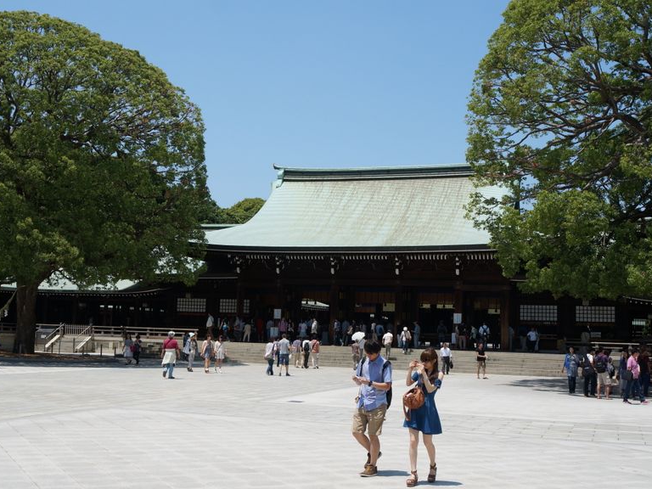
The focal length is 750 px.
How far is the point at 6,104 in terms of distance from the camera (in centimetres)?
2910

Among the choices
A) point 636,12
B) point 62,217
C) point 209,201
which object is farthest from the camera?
point 209,201

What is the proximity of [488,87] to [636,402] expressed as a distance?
1092 cm

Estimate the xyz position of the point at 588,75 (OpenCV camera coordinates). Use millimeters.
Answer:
(7943, -5124, 23060)

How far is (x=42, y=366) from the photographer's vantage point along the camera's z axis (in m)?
28.1

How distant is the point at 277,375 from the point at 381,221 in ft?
46.3

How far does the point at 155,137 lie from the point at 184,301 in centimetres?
1145

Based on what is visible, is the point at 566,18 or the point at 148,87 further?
the point at 148,87

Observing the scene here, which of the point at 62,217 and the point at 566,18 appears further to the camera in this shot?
the point at 62,217

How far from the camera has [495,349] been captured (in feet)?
121

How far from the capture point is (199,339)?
1544 inches

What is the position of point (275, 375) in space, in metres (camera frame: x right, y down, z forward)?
(-1.82, 4.72, 27.03)

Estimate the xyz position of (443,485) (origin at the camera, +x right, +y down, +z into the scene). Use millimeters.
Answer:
(1393, 2855, 8986)

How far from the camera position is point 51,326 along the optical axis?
4228cm

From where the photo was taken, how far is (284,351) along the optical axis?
27.1 m

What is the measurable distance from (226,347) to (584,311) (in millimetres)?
16857

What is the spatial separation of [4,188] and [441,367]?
721 inches

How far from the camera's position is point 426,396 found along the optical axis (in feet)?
30.3

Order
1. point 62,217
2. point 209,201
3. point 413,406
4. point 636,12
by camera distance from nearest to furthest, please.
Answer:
point 413,406
point 636,12
point 62,217
point 209,201

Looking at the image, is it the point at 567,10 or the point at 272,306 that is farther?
the point at 272,306

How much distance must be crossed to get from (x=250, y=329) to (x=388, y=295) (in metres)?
7.11

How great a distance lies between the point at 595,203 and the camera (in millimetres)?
22371

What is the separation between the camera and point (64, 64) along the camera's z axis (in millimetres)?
29222
